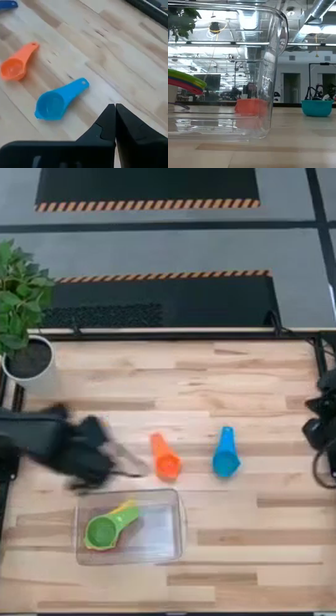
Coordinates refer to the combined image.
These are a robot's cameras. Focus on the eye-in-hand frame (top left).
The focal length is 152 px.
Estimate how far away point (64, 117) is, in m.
0.362
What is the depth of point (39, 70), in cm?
40.7
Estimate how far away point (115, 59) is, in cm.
41.2
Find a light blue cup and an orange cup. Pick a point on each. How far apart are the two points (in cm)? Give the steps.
Light blue cup: at (58, 100), depth ≈ 33.9 cm
Orange cup: at (18, 64), depth ≈ 39.3 cm
Offset in the image plane ≈ 15.1 cm
Depth offset = 39.3 − 33.9 = 5.4 cm
Straight-line distance = √(offset in the image plane² + depth offset²) = √(15.1² + 5.4²) = 16.0 cm
